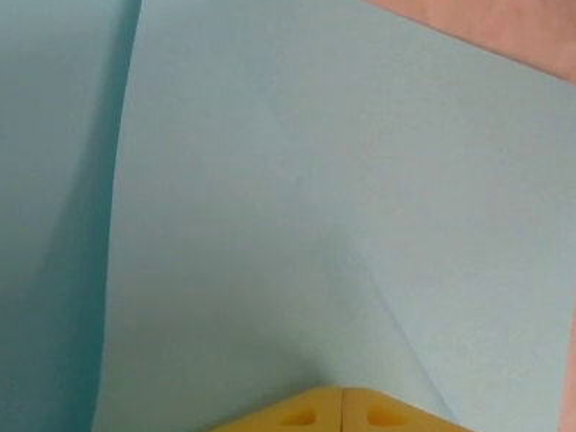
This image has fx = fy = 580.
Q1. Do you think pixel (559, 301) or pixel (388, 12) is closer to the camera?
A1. Pixel (388, 12), by the look of it.

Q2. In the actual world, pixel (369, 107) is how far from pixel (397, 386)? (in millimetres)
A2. Estimated: 50 mm.

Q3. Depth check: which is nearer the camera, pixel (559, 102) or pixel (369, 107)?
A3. Closer: pixel (369, 107)

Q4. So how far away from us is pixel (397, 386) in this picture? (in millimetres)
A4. Its depth is about 103 mm.

